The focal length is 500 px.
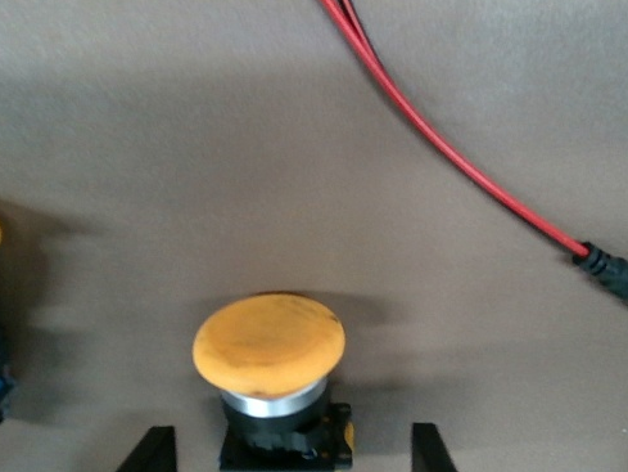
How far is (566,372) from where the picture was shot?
0.492 feet

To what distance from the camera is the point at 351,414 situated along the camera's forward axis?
0.154 m

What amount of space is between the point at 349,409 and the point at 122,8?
0.126m

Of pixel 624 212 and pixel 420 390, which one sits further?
pixel 420 390

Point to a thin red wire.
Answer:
[425,134]

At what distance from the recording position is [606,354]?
0.483 feet

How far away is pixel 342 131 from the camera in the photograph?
12.8cm

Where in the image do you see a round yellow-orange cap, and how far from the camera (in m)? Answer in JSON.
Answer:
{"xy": [270, 347], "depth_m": 0.126}

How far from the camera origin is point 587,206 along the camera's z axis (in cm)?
13.2

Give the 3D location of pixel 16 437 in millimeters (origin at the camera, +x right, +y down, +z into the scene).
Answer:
(-101, 68, 167)

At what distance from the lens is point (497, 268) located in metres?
0.139

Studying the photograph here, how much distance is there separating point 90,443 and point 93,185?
3.57 inches

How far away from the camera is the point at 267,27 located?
12.0 cm

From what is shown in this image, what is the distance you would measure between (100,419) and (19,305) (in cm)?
4.6

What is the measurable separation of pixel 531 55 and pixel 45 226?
0.136m

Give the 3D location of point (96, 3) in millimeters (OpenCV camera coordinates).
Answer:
(-51, -55, 120)

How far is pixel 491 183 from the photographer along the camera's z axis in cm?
12.7

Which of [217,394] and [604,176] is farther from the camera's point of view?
[217,394]
